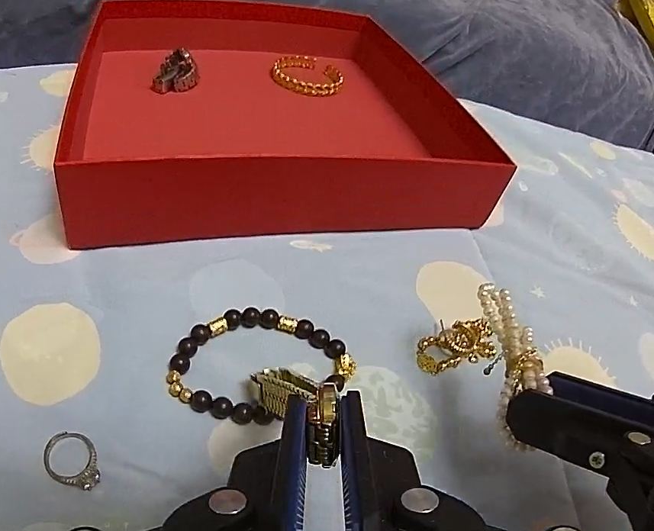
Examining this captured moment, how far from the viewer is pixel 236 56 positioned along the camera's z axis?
14.65 inches

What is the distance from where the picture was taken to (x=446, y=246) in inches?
10.48

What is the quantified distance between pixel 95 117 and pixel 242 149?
103mm

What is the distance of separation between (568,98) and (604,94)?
125mm

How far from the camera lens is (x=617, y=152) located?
0.476m

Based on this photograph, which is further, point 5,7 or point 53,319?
point 5,7

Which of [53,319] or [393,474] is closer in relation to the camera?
[393,474]

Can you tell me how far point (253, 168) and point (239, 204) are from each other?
21 millimetres

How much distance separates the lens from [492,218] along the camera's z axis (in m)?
0.295

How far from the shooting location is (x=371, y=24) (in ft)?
1.267

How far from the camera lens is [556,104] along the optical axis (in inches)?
36.15

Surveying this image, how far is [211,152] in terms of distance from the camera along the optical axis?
0.273m

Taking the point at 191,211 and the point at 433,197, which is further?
the point at 433,197

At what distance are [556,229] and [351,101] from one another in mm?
184

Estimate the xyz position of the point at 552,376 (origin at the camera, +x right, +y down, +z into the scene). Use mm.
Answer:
(80, 38, 151)

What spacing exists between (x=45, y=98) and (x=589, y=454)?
1.194 feet

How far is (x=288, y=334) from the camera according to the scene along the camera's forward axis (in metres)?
0.199

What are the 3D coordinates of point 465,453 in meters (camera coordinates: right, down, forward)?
(0.058, 0.077, 0.179)

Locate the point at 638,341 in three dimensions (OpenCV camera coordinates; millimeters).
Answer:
(204, 47, 258)

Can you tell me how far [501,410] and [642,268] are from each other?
0.839 feet

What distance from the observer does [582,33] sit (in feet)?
3.119

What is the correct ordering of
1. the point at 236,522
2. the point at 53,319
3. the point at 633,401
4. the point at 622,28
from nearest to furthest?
the point at 236,522 < the point at 633,401 < the point at 53,319 < the point at 622,28

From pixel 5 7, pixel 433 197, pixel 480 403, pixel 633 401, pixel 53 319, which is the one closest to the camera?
pixel 633 401
